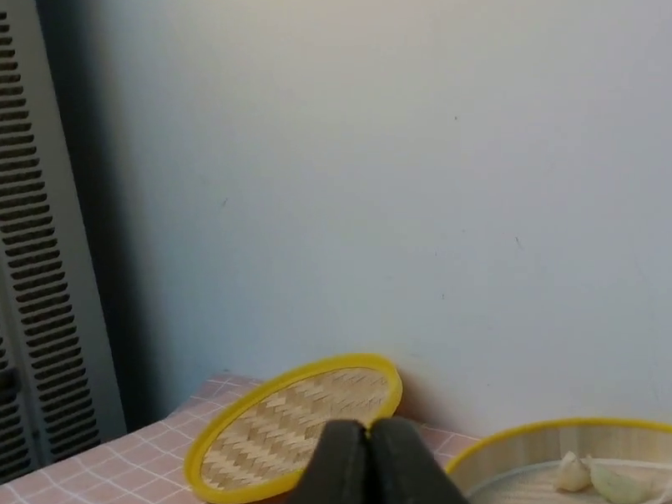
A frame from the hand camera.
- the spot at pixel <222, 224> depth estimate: 35 in
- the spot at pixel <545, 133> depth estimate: 23 in
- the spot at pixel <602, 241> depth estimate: 22 in
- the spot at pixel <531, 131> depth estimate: 23 in
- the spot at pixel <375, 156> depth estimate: 27 in
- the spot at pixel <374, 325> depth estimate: 30 in
